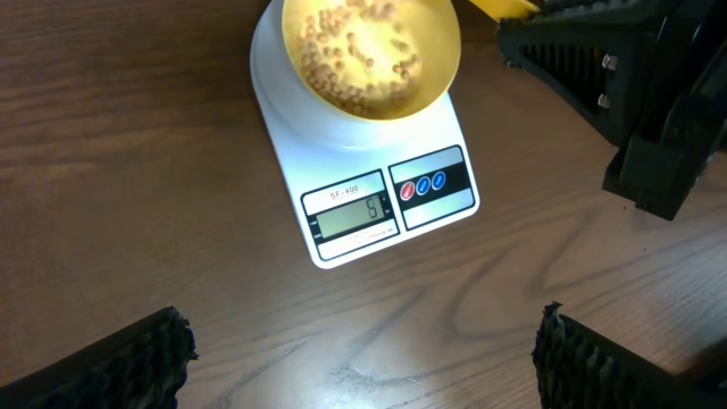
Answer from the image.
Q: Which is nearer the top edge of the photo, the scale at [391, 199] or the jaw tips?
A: The scale at [391, 199] is closer to the top edge than the jaw tips.
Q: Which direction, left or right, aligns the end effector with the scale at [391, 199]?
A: Hmm, right.
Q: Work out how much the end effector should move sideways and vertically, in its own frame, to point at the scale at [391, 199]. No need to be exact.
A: Go 1 inch right and 2 inches down.
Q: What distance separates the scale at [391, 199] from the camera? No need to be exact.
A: The scale at [391, 199] sits about 12 inches away.
